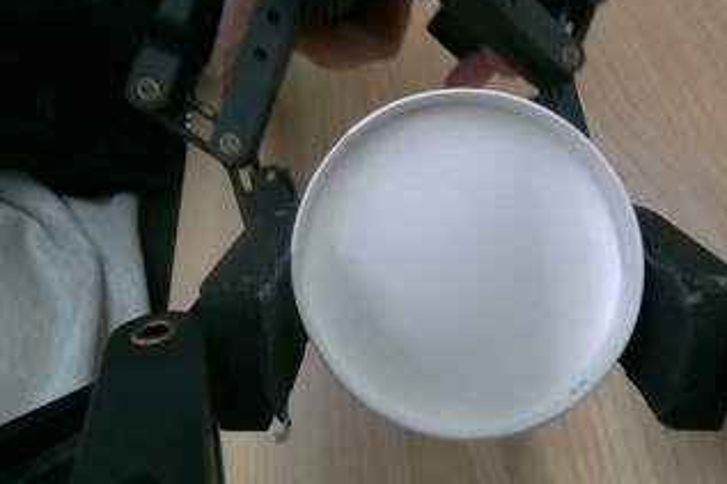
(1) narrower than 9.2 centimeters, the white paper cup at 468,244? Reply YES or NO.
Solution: YES
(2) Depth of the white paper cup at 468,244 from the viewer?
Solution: 3.1 inches
